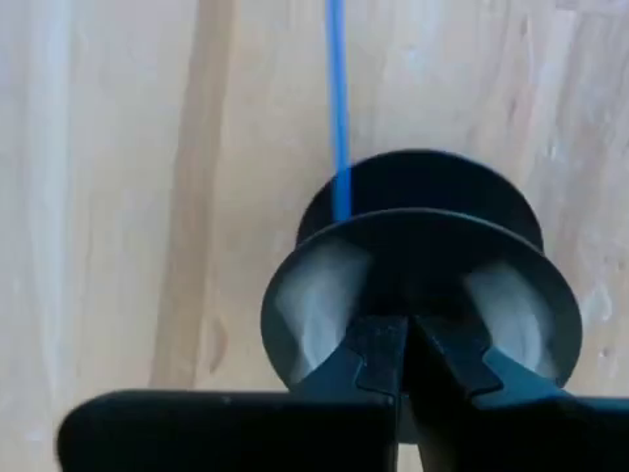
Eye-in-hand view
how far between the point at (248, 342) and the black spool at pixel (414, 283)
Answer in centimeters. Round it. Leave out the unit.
6
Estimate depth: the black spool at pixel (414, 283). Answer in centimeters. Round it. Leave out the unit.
9
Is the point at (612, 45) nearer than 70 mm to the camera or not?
No
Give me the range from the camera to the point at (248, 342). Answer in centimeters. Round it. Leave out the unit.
13
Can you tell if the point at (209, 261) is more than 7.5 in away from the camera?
No
